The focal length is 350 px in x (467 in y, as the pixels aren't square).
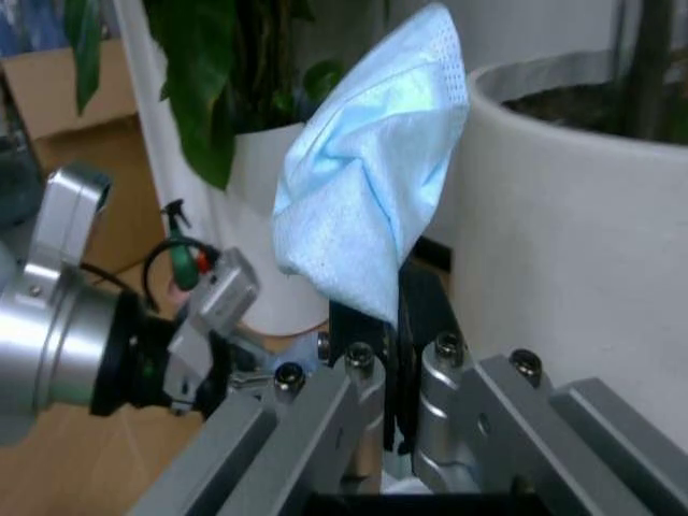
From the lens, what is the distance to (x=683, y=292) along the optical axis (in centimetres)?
23.1

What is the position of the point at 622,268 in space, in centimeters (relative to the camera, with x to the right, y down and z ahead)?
(20.5, 0.3, 24.8)

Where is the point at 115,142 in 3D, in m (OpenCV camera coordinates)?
(-0.740, -0.298, 1.140)

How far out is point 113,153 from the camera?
1145 mm

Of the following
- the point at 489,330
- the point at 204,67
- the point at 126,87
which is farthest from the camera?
the point at 126,87

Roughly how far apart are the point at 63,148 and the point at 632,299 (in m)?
1.356

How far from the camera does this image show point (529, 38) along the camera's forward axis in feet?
2.403

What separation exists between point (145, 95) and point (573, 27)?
1094 millimetres

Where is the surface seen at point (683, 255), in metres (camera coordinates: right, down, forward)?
(0.225, -0.004, 0.224)

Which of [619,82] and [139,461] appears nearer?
[619,82]

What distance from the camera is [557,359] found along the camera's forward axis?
0.305 meters

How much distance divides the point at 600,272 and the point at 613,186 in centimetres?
5.0

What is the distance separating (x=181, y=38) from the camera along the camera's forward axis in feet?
1.863

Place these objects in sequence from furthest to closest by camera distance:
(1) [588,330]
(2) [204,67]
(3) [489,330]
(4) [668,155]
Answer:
(2) [204,67], (3) [489,330], (1) [588,330], (4) [668,155]

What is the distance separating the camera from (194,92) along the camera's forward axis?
0.582 meters

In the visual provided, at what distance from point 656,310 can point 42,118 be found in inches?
52.19

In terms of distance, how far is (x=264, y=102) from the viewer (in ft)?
2.546

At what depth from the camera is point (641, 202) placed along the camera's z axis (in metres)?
0.230

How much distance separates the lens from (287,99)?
78.5 centimetres

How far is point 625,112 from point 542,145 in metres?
0.145

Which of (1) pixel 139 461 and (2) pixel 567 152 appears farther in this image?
(1) pixel 139 461

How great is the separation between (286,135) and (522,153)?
532mm

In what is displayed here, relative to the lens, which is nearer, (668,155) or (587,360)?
(668,155)
